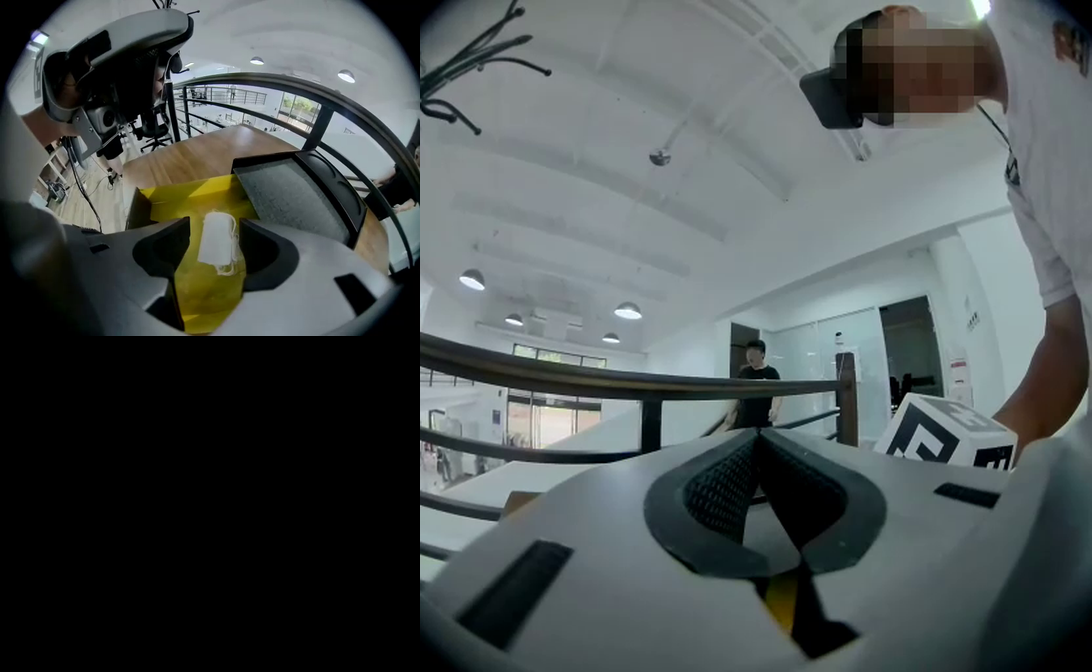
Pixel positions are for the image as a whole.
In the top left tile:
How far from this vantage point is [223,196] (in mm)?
183

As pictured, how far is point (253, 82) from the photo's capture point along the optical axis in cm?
43.7

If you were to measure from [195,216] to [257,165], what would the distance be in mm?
145

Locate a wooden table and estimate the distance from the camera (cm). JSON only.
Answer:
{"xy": [196, 154], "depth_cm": 30.0}

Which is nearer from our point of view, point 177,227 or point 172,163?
point 177,227

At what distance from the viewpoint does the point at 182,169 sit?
0.831 feet

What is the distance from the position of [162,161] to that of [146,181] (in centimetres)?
7.8

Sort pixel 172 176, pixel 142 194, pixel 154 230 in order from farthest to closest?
pixel 172 176 > pixel 142 194 > pixel 154 230

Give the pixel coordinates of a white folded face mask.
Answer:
[216, 239]

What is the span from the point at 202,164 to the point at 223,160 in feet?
0.199

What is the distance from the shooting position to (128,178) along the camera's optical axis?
0.730 feet

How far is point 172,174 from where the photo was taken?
0.239 m

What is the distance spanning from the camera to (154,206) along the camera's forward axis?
168 millimetres

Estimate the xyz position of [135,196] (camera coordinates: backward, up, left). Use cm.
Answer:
(-13.5, -4.4, 12.3)

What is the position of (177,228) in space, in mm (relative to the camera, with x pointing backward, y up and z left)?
(-68, -47, 26)

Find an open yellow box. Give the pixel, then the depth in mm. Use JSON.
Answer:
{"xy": [191, 196], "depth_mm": 182}

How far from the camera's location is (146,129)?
104.6 centimetres

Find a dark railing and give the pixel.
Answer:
(315, 99)

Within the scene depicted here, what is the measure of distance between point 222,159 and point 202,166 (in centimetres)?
6.4

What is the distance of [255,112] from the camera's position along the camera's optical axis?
54.0 cm

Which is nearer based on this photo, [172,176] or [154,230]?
[154,230]
